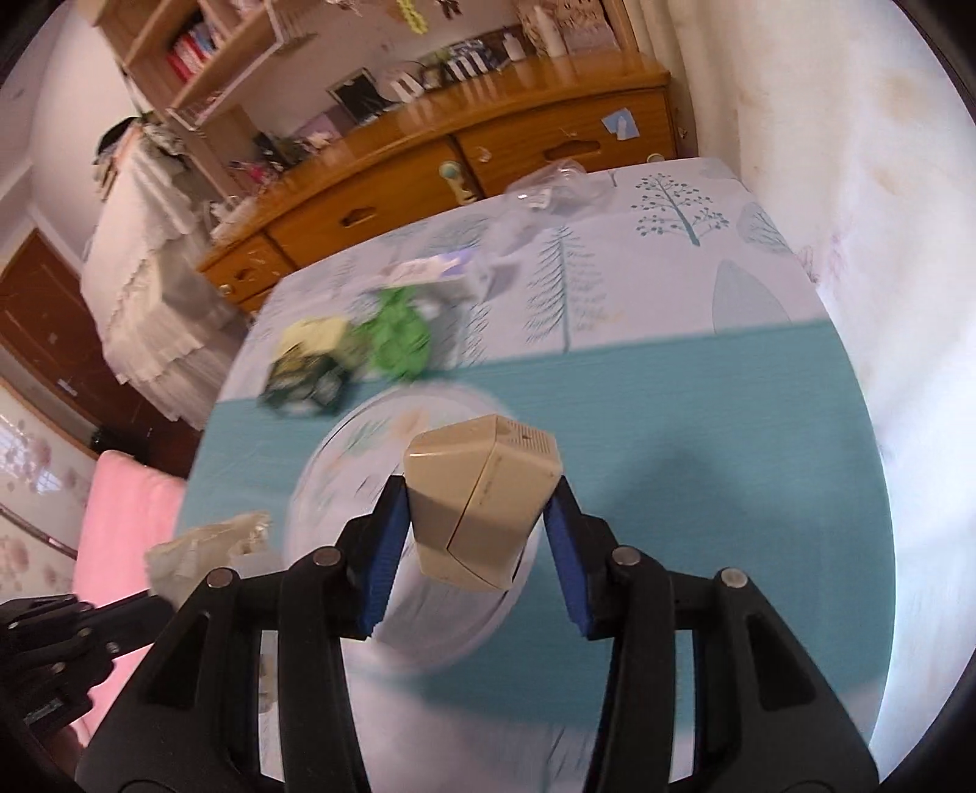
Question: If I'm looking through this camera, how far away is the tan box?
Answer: 10.5 centimetres.

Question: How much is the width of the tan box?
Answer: 4.2 centimetres.

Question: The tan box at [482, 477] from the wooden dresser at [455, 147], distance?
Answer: 57.9 centimetres.

